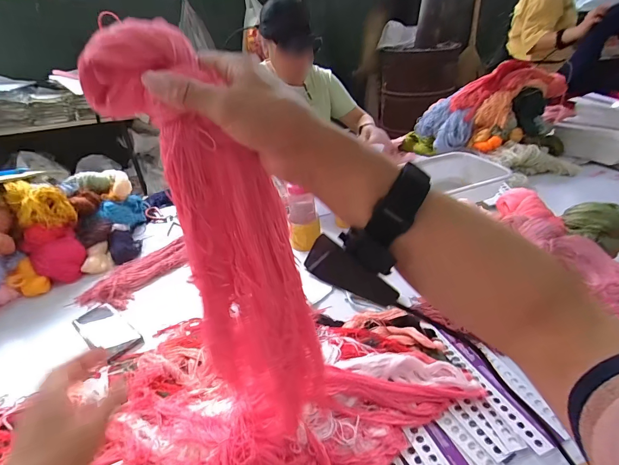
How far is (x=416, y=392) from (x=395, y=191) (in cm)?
39.4

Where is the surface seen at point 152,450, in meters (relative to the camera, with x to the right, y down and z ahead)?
(-0.207, 0.288, 0.455)

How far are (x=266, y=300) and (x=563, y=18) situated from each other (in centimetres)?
236.6

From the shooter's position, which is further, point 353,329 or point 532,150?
point 532,150

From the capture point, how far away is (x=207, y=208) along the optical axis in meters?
0.301

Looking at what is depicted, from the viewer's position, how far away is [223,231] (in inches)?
12.81

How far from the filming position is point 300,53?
3.907 ft

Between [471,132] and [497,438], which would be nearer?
[497,438]

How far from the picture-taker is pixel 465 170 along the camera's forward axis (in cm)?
101.2

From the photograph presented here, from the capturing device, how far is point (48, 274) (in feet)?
2.720

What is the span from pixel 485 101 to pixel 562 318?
1273 millimetres

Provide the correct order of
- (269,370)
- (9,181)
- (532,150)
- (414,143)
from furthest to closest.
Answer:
(414,143), (532,150), (9,181), (269,370)

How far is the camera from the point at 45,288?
840 mm

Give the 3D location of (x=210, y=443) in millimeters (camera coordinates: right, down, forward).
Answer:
(-126, 269, 440)

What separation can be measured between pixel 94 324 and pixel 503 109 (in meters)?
1.433

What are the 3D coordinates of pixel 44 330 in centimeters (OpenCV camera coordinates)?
(-55.1, 20.3, 71.8)

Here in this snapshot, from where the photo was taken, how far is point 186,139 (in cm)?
26.4

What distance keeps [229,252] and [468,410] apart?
1.441ft

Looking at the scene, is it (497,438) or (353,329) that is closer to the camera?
(497,438)

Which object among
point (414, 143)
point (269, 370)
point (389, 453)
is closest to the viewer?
point (269, 370)

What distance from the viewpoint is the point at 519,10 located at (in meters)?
1.976

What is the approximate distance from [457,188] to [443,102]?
538mm

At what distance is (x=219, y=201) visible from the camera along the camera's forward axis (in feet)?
0.991
